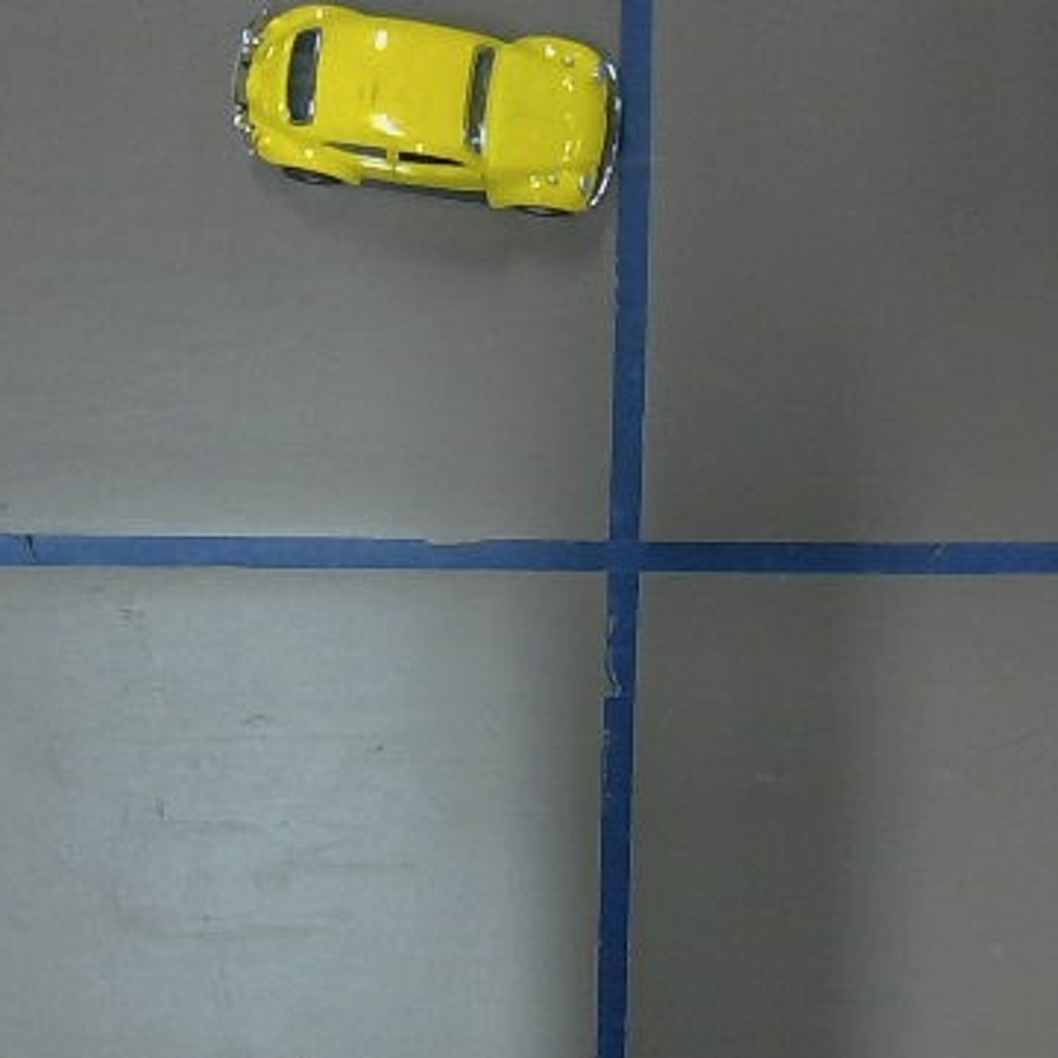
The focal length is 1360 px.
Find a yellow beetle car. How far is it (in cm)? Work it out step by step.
Pixel: (347, 95)
Edges: (237, 82), (617, 134)
Size in the image = sqrt((617 - 237)**2 + (134 - 82)**2) = 384 px
Actual size ~ 11.4 cm
Depth = focal length * actual size / size in the image = 1360 * 11.4 / 384 = 40.4 cm
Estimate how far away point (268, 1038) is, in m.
0.471
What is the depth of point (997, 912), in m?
0.468
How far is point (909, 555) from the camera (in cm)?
44.4
